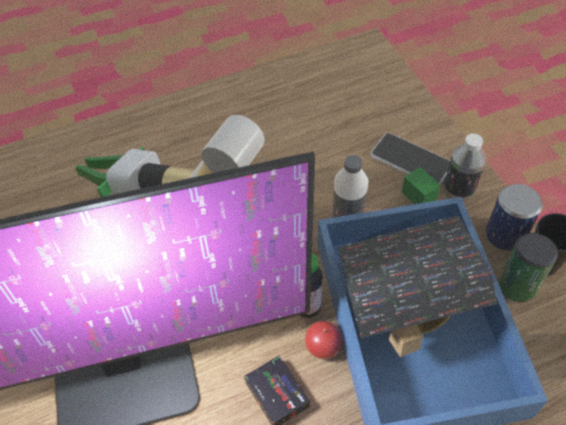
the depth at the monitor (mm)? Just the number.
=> 902
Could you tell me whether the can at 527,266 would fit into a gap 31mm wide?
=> Nope
